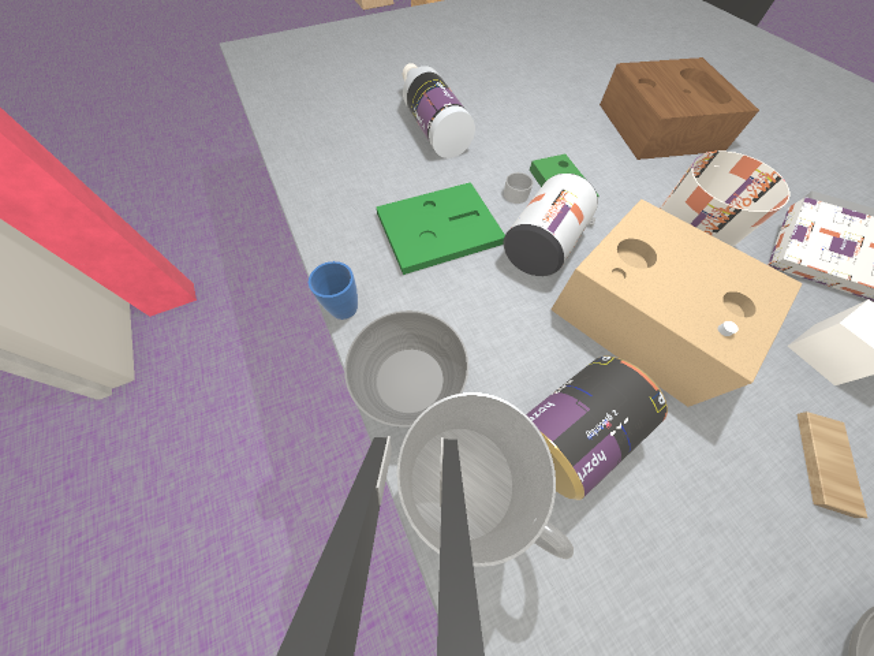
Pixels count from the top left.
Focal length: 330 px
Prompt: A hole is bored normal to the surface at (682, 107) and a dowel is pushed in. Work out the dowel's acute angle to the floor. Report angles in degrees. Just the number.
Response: 90

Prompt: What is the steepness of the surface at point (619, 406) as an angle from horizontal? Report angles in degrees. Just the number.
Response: 4

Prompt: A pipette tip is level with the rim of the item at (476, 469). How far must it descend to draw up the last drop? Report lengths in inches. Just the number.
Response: 4

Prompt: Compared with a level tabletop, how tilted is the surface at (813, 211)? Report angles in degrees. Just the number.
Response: 19

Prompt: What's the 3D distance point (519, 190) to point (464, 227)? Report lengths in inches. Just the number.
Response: 4

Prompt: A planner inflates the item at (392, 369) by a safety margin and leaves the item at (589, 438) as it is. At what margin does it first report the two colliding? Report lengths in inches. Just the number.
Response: 2

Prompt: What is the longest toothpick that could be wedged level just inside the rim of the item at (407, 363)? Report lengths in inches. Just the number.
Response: 4

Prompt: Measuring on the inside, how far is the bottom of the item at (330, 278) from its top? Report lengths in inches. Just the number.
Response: 2

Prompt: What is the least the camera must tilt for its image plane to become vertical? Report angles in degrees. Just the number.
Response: 62

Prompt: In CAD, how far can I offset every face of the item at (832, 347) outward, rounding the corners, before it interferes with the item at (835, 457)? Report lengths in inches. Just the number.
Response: 2

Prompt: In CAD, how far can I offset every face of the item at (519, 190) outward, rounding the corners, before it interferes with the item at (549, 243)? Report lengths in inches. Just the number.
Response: 1

